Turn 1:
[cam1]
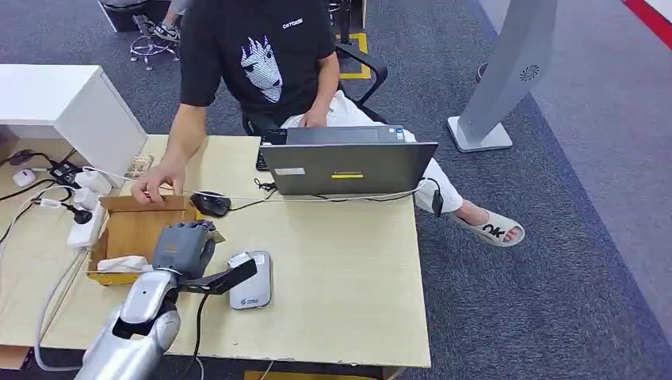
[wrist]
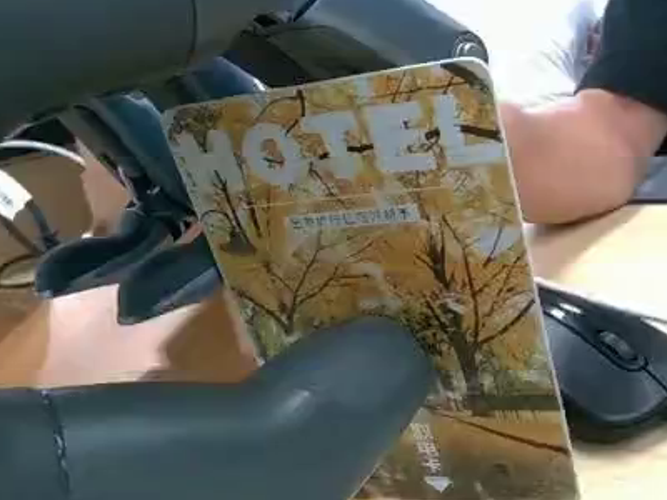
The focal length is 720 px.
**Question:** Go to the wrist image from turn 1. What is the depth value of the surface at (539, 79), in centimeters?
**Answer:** 187.3 cm

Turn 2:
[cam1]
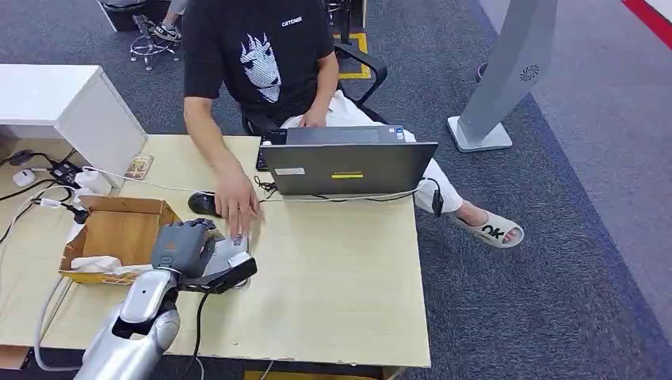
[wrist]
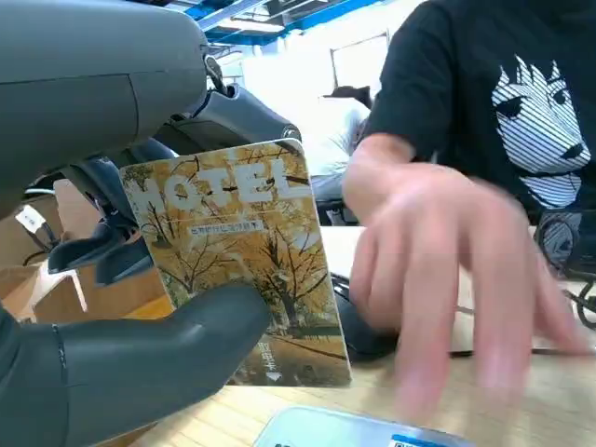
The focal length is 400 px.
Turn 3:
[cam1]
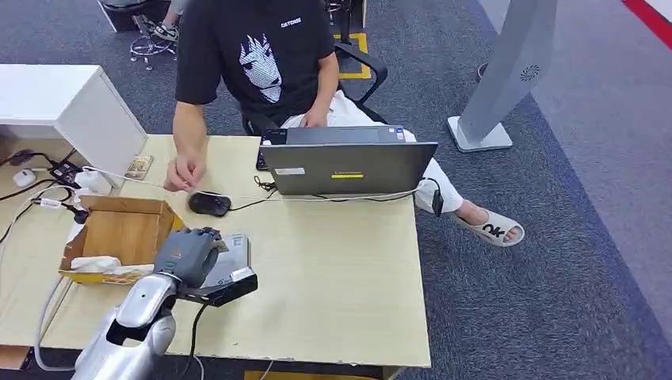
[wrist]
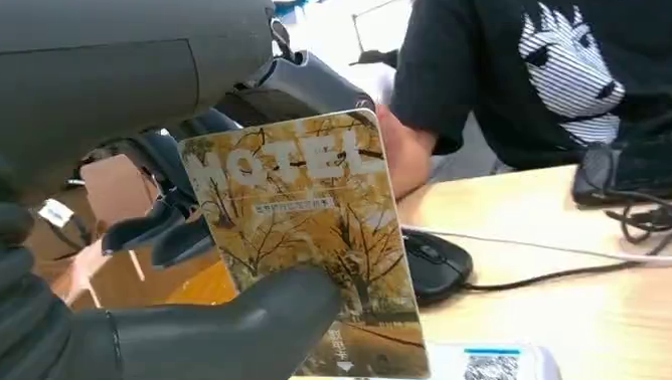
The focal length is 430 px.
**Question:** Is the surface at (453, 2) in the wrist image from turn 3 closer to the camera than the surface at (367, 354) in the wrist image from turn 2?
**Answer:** No

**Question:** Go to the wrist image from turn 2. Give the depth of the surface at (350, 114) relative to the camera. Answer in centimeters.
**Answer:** 200.5 cm

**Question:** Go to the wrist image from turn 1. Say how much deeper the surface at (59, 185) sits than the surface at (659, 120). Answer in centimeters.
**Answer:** 29.5 cm

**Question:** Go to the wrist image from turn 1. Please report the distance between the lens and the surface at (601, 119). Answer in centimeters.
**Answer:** 48.9 cm

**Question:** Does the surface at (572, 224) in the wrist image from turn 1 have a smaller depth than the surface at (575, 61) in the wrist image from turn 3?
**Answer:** Yes

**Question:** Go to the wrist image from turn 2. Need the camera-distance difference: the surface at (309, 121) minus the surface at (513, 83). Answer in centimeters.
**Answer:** 148.6 cm

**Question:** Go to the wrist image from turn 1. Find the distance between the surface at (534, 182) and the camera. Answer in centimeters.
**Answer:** 45.1 cm

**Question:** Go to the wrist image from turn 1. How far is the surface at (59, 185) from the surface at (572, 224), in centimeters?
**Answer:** 56.7 cm

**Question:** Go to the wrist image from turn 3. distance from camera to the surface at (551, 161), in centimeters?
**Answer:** 60.9 cm

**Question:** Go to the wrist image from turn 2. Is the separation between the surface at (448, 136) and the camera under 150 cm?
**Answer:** Yes

